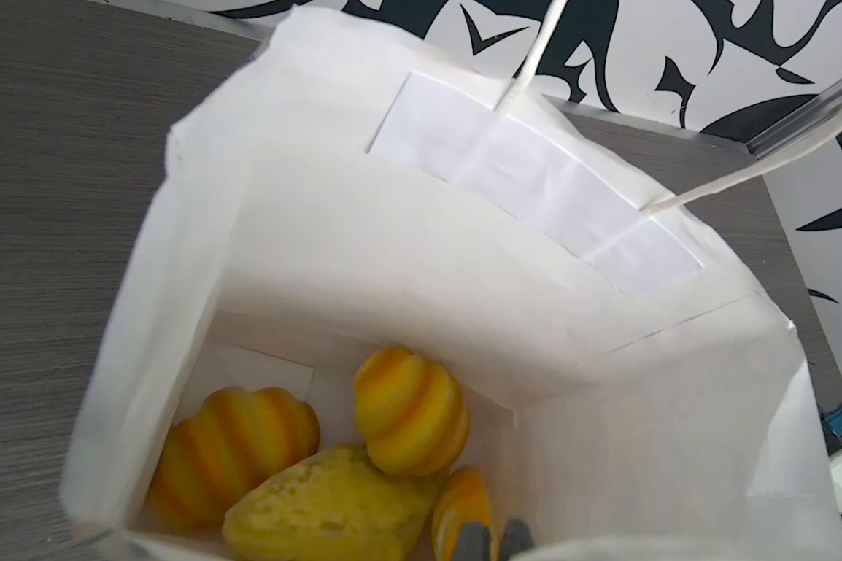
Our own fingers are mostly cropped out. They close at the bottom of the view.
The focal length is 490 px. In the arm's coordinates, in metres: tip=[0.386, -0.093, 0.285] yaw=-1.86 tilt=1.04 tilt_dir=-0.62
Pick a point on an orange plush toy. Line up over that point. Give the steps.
Orange plush toy: at (249, 433)
Where the gripper would land: (305, 555)
Offset right in the picture ≈ -0.031 m
Offset up in the picture ≈ 0.054 m
Picture right, in the arm's axes = (cos(yaw), sin(yaw)) = (cos(-1.86), sin(-1.86)) = (-0.285, -0.958)
Picture up, in the arm's axes = (-sin(yaw), cos(yaw)) = (0.958, -0.285)
Move = offset right * picture right + offset up * picture up = -0.031 * (-0.285, -0.958) + 0.054 * (0.958, -0.285) = (0.061, 0.014) m
Target = tip + move = (0.386, -0.093) + (0.061, 0.014) = (0.447, -0.079) m
Length of the move = sqrt(0.061^2 + 0.014^2) = 0.063 m
Lined up already (within 0.02 m)? 0.063 >= 0.02, so no
